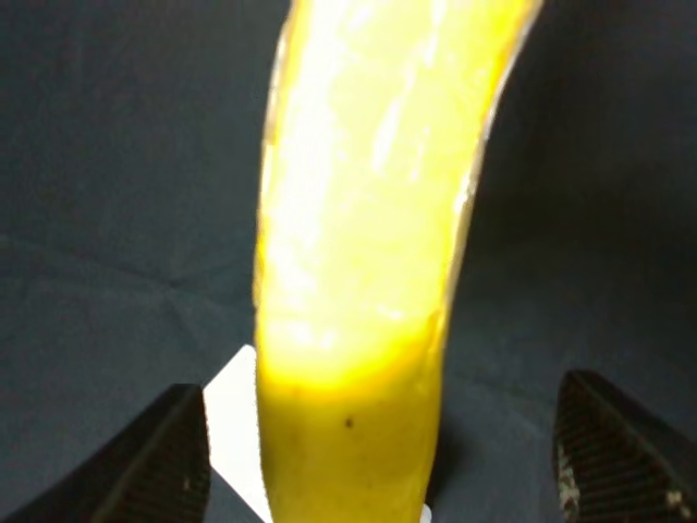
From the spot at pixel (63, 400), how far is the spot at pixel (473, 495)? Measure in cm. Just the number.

19.6

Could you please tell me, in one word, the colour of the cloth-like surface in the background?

Black

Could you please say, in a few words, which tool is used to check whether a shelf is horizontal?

A spirit level

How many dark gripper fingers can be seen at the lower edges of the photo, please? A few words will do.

Two gripper fingers

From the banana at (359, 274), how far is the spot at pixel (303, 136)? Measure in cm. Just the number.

2.0

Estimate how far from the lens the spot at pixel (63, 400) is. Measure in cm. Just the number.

31.3

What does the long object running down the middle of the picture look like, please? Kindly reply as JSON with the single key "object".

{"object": "banana"}

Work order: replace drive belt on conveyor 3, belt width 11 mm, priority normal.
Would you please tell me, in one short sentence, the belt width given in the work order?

The belt width is 11 mm.

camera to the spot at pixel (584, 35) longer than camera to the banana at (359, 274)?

Yep

